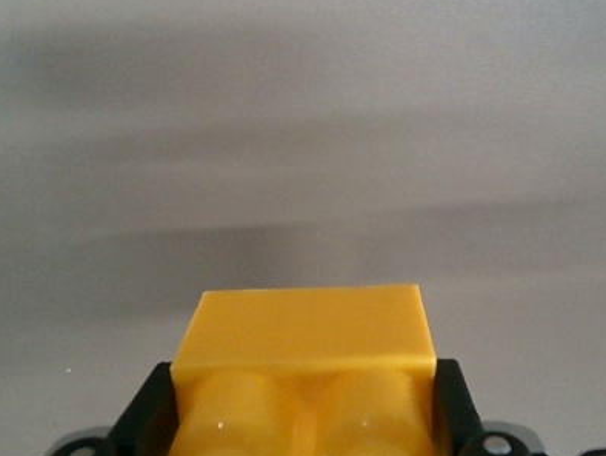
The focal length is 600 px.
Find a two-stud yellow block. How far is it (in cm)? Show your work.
Pixel: (302, 378)
Opposite edges: (178, 407), (430, 399)
Size in the image = sqrt((430 - 178)**2 + (407 - 399)**2) = 252 px
Actual size ~ 6.0 cm
Depth = focal length * actual size / size in the image = 600 * 6.0 / 252 = 14.3 cm
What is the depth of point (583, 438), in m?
0.303
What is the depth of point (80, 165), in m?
0.243
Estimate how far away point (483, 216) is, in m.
0.264
